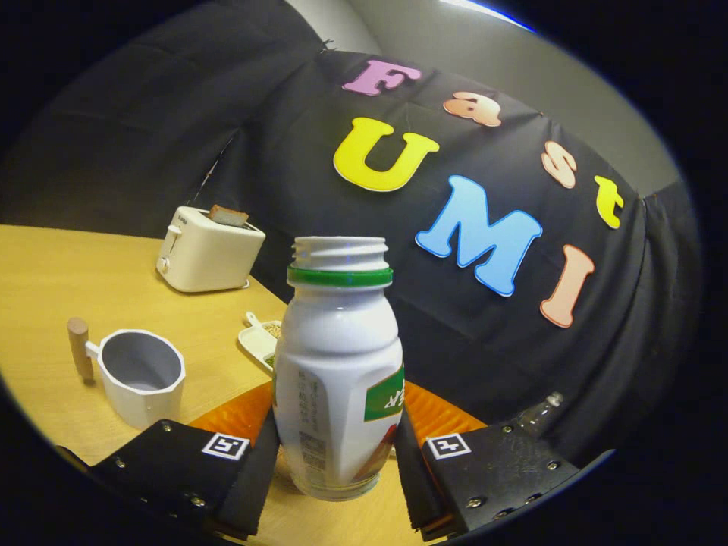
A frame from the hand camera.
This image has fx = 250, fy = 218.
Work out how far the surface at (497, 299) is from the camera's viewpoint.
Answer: The distance from the camera to the surface at (497, 299) is 65.0 cm.
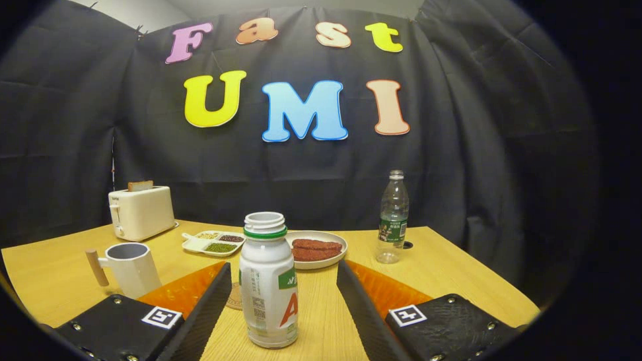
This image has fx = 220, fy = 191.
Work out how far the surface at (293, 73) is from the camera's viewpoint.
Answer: The distance from the camera to the surface at (293, 73) is 84.3 cm.
